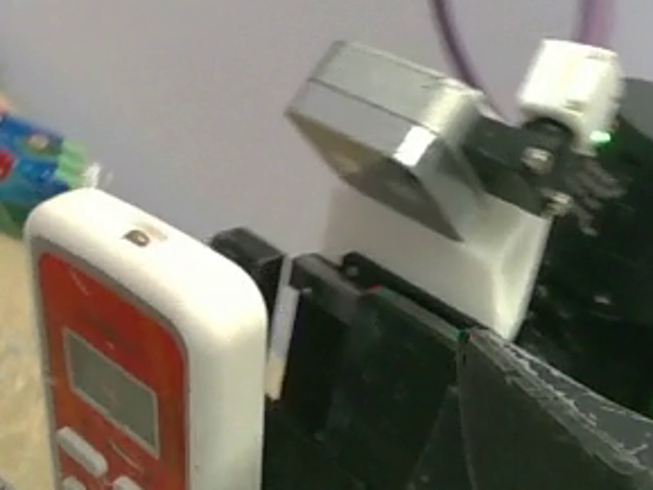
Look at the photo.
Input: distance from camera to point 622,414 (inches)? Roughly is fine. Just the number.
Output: 4
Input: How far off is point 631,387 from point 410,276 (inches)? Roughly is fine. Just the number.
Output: 4
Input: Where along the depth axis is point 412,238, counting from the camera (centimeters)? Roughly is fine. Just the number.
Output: 22
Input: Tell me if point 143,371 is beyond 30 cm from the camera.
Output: nope
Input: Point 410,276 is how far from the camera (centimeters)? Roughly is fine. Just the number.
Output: 23
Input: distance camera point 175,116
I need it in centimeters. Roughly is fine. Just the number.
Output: 85
